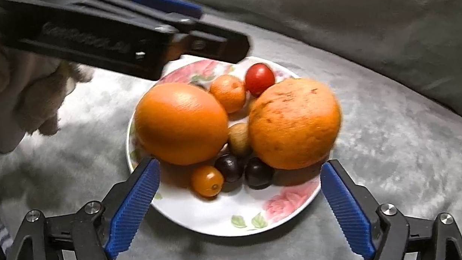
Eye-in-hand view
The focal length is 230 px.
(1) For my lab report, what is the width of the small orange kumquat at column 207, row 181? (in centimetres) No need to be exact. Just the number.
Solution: 3
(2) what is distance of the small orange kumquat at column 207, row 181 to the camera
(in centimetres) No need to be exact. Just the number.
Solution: 16
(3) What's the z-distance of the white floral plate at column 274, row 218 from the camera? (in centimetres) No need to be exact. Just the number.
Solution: 14
